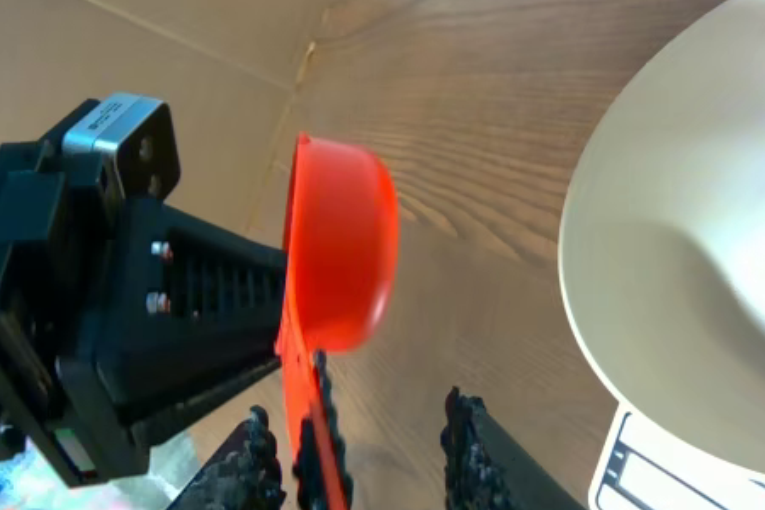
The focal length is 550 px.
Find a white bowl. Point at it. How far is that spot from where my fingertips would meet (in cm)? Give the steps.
Where the fingertips would meet: pixel (340, 460), depth ≈ 9.5 cm
White bowl: pixel (726, 237), depth ≈ 23.8 cm
Forward = object depth − fingertip depth = 23.8 − 9.5 = 14.3 cm
Right of the fingertips ≈ 16.8 cm
Down from the fingertips ≈ -4.4 cm
Total distance = √(forward² + right² + down²) = √(14.3² + 16.8² + (-4.4)²) = 22.5 cm
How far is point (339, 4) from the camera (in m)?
0.843
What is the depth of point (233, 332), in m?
0.160
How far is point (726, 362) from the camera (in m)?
0.223
